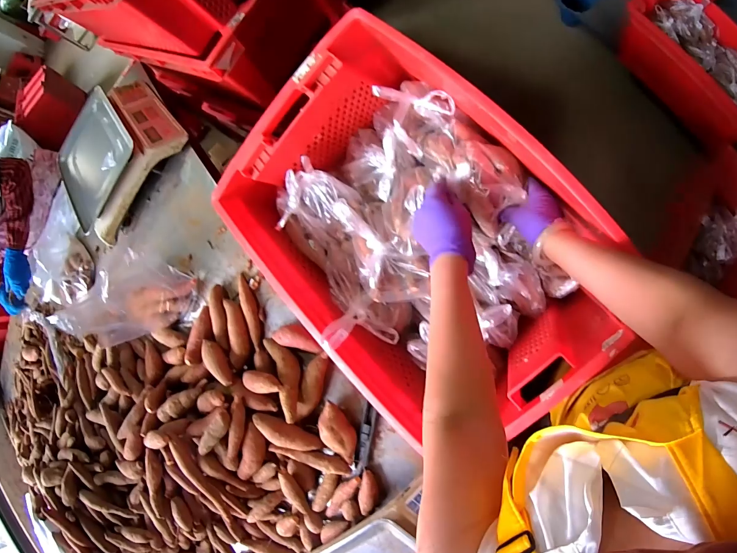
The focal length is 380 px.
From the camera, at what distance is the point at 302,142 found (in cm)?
63.7

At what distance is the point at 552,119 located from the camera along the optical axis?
1.39 metres

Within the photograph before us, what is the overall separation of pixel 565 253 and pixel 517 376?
20.2cm

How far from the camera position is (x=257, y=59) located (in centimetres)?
99.8

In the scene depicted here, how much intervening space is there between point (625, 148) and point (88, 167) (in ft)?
5.94

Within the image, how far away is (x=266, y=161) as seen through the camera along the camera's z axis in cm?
61.3

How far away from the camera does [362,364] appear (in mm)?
581

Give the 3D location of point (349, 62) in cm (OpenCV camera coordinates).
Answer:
(-3.9, -34.9, 54.3)

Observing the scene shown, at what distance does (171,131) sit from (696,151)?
1785 mm

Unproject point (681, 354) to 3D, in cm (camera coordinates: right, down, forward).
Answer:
(26.7, 7.4, 23.5)

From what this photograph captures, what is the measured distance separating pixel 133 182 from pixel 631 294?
0.90m

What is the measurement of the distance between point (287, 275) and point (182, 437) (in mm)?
377

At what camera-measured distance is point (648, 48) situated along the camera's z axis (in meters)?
0.88

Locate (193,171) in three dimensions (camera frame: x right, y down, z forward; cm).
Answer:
(-38.7, -22.2, 73.4)

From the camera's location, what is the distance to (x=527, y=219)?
1.616ft

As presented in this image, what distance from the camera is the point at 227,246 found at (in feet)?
2.28

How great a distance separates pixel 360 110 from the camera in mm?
673
